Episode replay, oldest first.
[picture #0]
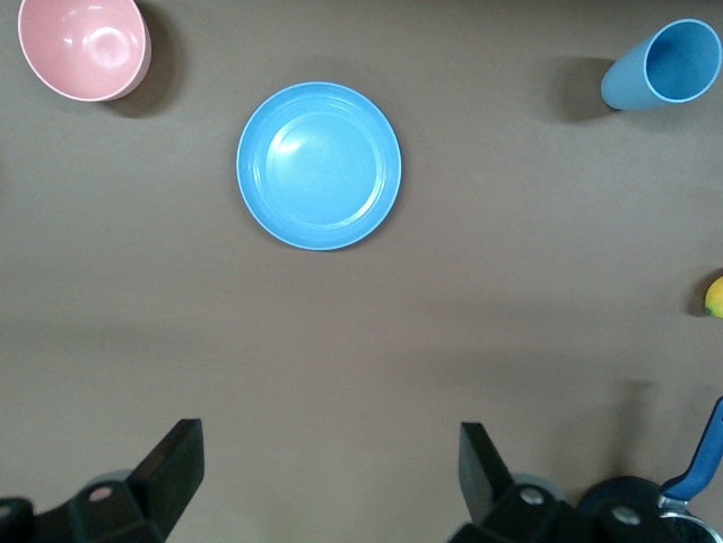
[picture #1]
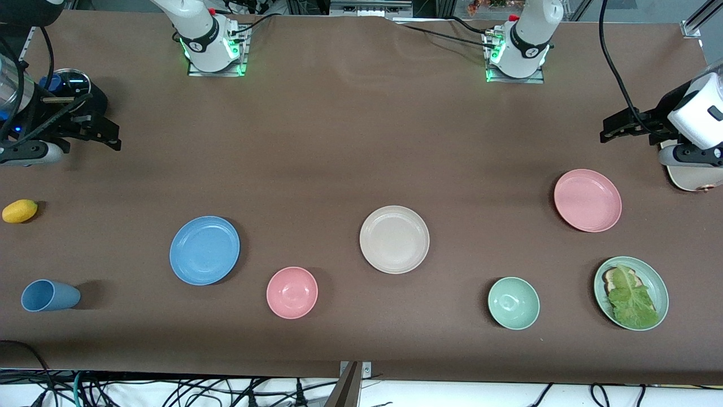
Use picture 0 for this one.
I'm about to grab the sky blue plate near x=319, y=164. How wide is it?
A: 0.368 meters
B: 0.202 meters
B
